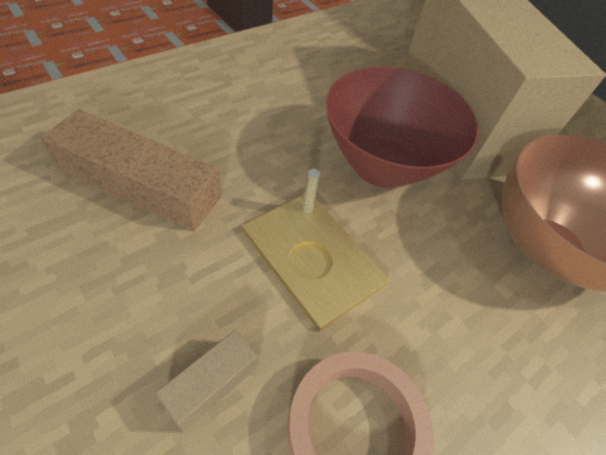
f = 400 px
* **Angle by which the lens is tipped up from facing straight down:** 36 deg
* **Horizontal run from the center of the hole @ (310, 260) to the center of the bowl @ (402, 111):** 6 inches
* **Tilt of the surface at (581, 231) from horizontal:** 32 deg
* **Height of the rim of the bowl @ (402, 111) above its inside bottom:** 3 inches
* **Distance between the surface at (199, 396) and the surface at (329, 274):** 6 inches
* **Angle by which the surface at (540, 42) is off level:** 0 deg
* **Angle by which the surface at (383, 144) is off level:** 1 deg
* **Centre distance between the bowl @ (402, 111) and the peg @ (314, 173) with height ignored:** 5 inches
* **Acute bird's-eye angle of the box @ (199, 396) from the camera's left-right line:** 43 deg
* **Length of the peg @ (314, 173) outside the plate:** 2 inches
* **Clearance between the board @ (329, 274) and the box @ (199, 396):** 2 inches
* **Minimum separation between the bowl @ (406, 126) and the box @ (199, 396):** 7 inches
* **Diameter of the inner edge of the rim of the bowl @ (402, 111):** 6 inches
